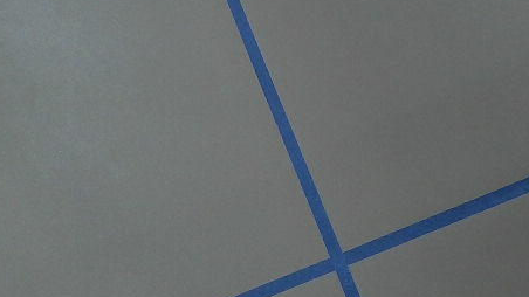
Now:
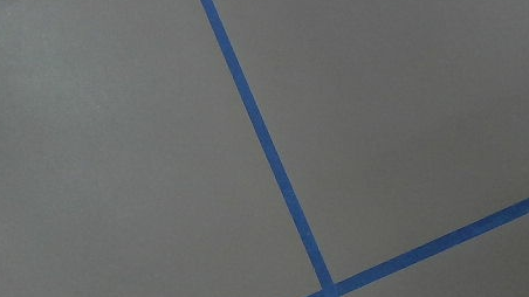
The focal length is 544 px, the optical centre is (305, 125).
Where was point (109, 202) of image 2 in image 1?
[105, 162]
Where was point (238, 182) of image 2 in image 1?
[243, 144]
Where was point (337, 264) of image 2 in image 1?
[346, 232]
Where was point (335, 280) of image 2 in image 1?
[343, 248]
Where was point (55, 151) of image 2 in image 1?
[48, 106]
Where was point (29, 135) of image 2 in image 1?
[21, 89]
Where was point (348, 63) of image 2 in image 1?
[363, 20]
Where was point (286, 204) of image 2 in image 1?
[293, 168]
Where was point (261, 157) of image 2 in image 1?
[268, 118]
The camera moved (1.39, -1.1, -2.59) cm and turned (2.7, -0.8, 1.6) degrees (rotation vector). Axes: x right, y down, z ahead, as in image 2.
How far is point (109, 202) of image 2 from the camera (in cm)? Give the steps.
In image 1: (105, 162)
Lens distortion: small
Corrected for the turn = (105, 162) rotated by (-2.7, 0.8, -1.6) degrees = (114, 193)
Shift in y = 193 - 202 = -9 px, too small to triangulate
Estimated depth ≈ 47.3 cm
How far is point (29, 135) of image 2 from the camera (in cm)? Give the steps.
In image 1: (21, 89)
Lens distortion: small
Corrected for the turn = (21, 89) rotated by (-2.7, 0.8, -1.6) degrees = (31, 123)
Shift in y = 123 - 135 = -12 px
Pixels from centre = 123 - 125 = -2 px
Depth = (focal length · move down - pixels from centre · move ahead) / shift = (544 · (-1.1) - (-2) · (-2.59)) / (-12) = (-598.4 - 5.18) / (-12) = -603.58 / (-12) = 50.3 cm
